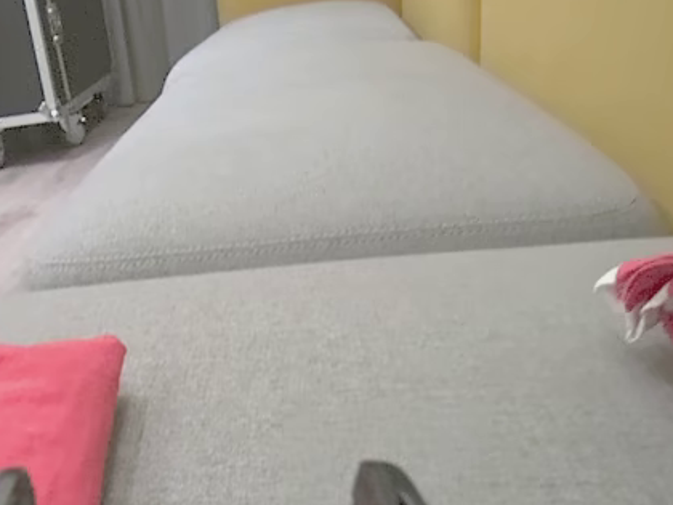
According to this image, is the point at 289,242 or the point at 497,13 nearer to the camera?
the point at 289,242

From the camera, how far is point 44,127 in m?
2.981

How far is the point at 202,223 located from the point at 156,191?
0.304 ft

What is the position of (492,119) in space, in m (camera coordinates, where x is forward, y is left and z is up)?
(0.900, -0.153, 0.129)

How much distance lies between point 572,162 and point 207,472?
56.8 centimetres

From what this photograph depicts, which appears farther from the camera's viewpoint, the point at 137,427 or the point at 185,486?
the point at 137,427

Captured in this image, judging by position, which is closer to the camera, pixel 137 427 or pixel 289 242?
pixel 137 427

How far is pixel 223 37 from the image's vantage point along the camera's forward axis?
221.7cm

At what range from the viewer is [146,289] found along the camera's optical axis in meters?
0.457

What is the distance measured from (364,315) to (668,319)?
0.415 ft

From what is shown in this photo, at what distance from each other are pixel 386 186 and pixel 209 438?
450mm

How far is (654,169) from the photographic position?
778 mm

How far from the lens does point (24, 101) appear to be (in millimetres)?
2619

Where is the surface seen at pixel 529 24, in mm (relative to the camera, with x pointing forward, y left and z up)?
(1255, -257, 305)

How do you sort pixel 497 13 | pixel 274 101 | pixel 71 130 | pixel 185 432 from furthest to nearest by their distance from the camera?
pixel 71 130 > pixel 497 13 > pixel 274 101 > pixel 185 432

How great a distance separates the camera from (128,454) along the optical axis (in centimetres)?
27.4

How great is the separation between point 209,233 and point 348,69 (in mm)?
657

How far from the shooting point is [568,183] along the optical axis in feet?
2.341

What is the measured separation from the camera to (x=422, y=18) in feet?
7.320

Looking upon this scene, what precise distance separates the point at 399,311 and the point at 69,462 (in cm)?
19.2

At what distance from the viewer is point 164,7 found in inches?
142.37

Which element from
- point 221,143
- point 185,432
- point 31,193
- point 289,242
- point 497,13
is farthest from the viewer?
point 31,193

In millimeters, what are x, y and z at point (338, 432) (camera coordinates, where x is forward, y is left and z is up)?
(285, -2, -64)
